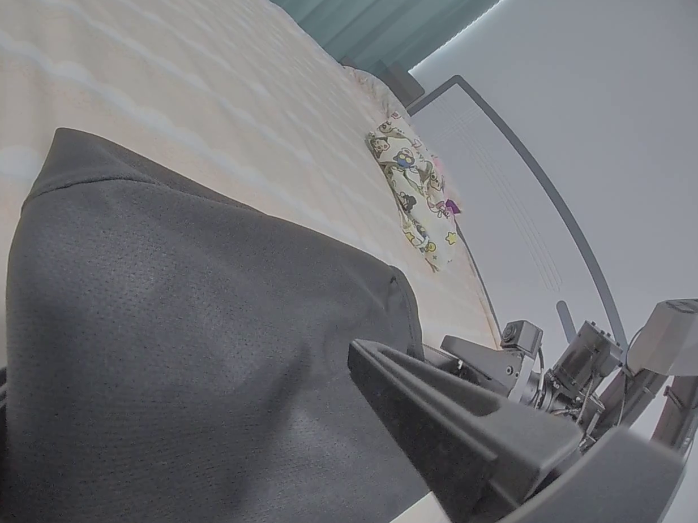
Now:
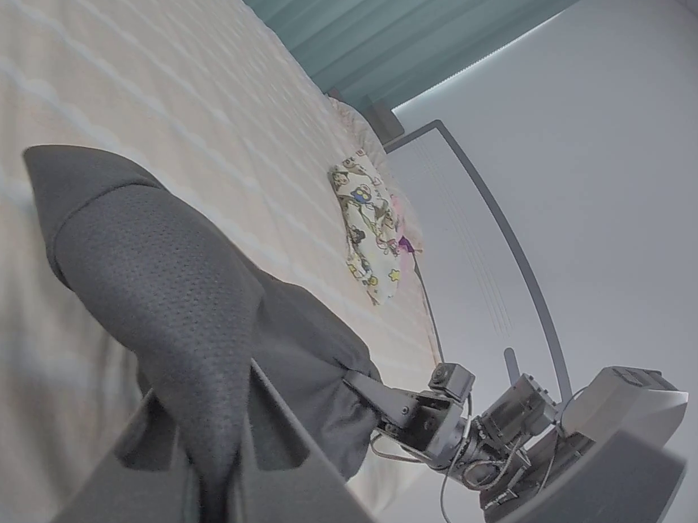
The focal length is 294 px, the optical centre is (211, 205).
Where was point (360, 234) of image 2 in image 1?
[411, 200]
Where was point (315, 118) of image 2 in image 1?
[339, 87]
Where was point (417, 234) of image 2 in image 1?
[455, 194]
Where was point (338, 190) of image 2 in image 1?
[380, 157]
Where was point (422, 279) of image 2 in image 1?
[464, 240]
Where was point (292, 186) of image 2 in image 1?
[340, 156]
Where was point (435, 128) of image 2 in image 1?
[456, 83]
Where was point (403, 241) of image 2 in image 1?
[449, 203]
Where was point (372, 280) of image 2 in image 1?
[430, 246]
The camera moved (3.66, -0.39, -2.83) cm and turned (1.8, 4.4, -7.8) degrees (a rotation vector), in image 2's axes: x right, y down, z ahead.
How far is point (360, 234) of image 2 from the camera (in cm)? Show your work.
In image 1: (411, 200)
Lens distortion: too large to triangulate
Depth ≈ 53.2 cm
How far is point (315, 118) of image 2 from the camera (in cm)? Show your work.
In image 1: (339, 87)
Lens distortion: too large to triangulate
Depth ≈ 82.8 cm
